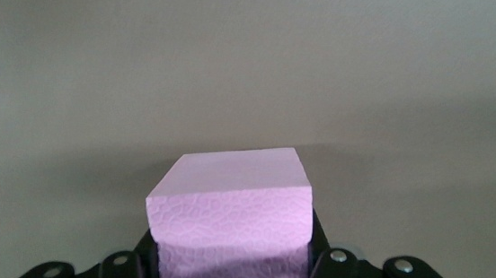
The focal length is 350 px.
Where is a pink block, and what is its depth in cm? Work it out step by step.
Position in the image: (230, 212)
Opposite edges: (150, 228), (311, 228)
Size in the image = 311 - 150 = 161 px
True size ≈ 5.7 cm
Distance from the camera = focal length * true size / size in the image = 350 * 5.7 / 161 = 12.4 cm
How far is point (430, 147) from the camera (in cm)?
20.6
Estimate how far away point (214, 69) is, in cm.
20.8
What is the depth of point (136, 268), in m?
0.108
